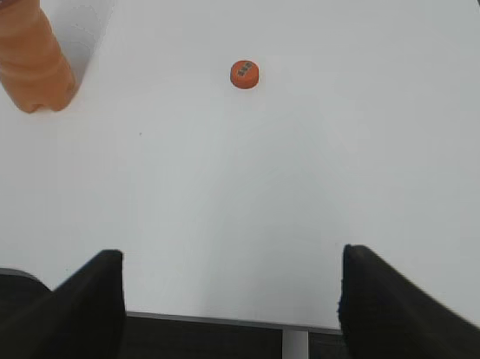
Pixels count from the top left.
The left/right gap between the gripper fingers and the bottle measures 6.4 inches left.
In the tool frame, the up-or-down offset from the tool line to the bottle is 2.0 inches up.
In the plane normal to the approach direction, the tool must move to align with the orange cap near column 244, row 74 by 0.6 inches right and 0.2 inches up.
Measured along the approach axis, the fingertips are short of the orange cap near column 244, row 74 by 13.3 inches.
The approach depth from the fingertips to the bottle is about 9.9 inches.
